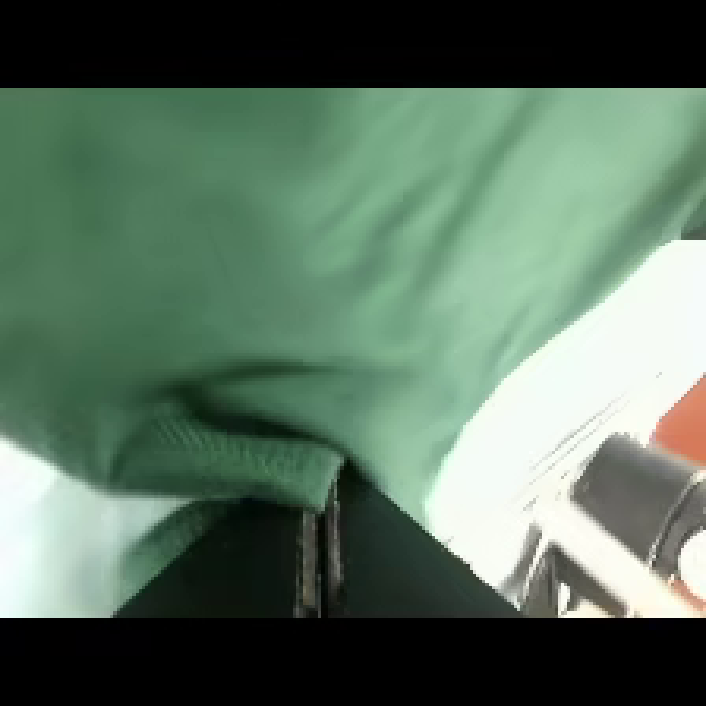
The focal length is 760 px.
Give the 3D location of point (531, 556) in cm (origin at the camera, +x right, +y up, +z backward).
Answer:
(16.4, -15.5, -61.3)

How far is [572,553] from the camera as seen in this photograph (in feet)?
1.962

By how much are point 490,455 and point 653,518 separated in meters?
0.215

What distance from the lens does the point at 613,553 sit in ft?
1.928

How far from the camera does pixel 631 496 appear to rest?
1.965 feet

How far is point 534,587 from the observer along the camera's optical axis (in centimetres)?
63.0

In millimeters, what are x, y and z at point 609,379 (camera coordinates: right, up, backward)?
(208, -11, -560)

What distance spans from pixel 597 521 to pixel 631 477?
1.78 inches

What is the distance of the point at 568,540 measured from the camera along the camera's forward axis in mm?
601

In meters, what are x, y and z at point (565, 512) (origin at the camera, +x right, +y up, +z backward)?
(0.191, -0.119, -0.611)

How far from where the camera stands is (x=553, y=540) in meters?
0.611

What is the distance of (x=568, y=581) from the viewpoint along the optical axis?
61.6 cm

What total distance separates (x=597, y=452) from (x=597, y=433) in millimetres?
34

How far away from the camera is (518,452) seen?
1.599 feet

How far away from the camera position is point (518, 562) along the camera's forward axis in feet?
1.966
